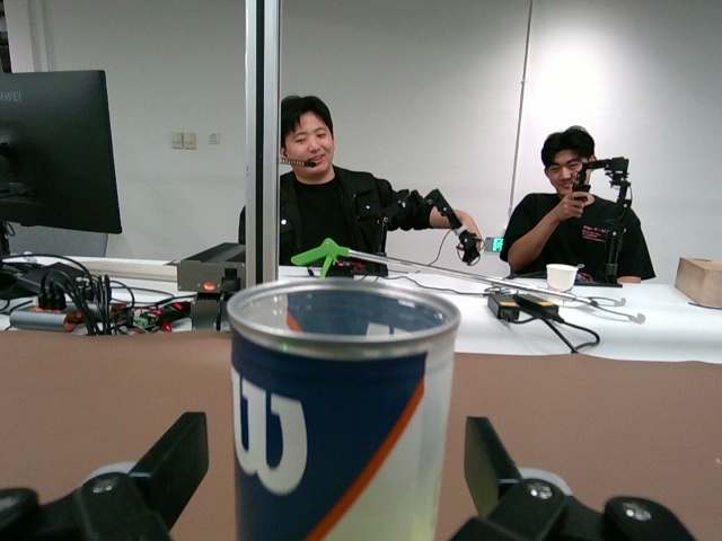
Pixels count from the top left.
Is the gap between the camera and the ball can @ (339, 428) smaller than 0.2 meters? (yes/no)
Yes.
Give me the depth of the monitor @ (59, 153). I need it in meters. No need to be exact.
0.89 meters.
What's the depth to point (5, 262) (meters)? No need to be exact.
0.96 meters.
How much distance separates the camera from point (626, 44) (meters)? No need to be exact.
3.22 meters.
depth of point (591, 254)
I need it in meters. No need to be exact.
1.44 meters.
